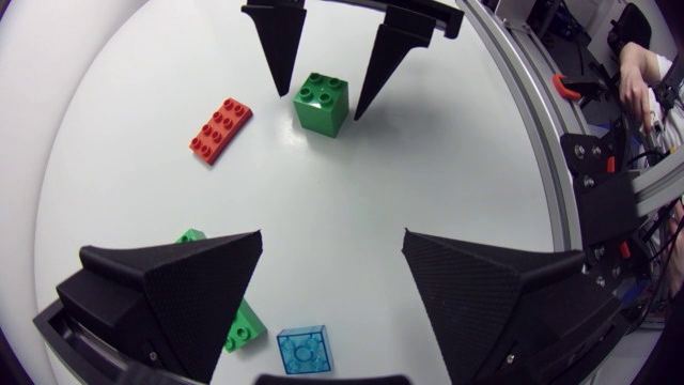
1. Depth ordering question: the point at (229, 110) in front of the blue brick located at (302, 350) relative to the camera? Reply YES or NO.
NO.
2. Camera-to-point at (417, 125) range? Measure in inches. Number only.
7.8
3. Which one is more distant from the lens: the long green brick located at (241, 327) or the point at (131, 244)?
point at (131, 244)
